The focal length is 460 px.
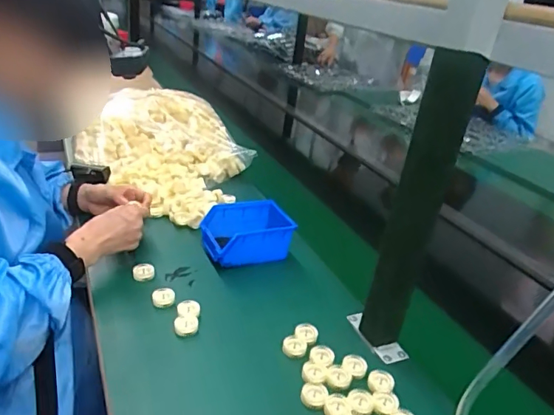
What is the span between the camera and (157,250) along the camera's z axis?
792mm

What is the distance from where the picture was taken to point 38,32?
28.22 inches

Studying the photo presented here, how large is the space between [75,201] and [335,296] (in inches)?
19.88

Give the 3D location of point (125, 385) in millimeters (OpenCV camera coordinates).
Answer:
(-198, 233, 603)

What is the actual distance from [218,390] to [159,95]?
2.818 ft

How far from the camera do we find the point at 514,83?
1988mm

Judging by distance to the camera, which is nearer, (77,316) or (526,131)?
(77,316)

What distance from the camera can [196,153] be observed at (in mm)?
1093

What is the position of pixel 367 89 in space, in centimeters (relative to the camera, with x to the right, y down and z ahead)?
(48.6, -63.2, 247.1)

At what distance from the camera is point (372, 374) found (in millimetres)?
593

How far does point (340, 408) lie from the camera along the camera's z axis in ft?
1.782

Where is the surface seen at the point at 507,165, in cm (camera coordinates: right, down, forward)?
(82.8, -15.0, 165.2)

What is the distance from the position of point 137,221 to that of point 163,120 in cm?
47.8

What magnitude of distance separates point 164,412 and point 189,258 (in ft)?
0.889

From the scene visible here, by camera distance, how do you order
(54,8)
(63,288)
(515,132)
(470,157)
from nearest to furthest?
(63,288)
(54,8)
(470,157)
(515,132)

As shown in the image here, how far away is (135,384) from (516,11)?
61.9 cm

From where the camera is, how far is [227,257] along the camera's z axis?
76.4 centimetres

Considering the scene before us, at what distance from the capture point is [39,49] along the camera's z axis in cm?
74.5

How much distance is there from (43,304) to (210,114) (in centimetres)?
73.6

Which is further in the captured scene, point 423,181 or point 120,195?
point 120,195

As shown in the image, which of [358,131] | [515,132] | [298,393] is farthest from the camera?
[358,131]

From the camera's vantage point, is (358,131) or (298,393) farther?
(358,131)

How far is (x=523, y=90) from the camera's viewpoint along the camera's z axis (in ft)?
6.508
